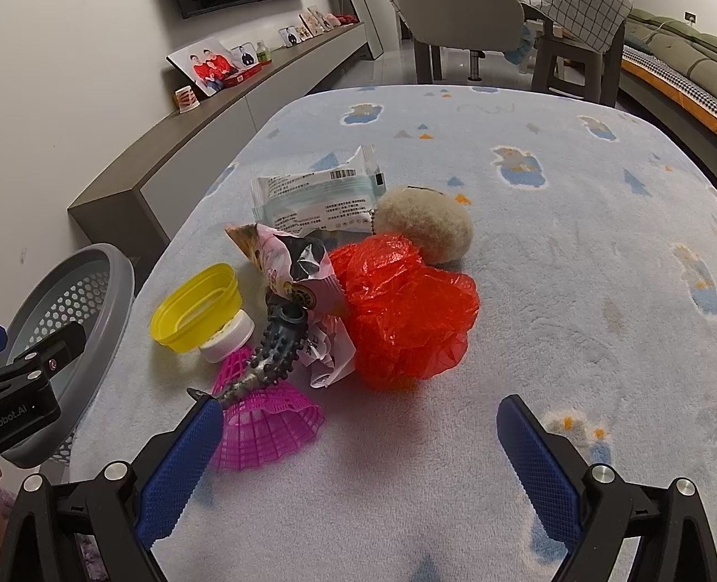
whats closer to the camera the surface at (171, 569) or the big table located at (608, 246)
surface at (171, 569)
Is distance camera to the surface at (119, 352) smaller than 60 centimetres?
Yes
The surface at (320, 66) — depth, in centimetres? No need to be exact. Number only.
148
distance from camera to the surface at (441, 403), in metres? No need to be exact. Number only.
0.17
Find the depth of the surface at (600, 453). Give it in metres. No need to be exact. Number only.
0.13
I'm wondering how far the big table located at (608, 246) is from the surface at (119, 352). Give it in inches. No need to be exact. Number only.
16
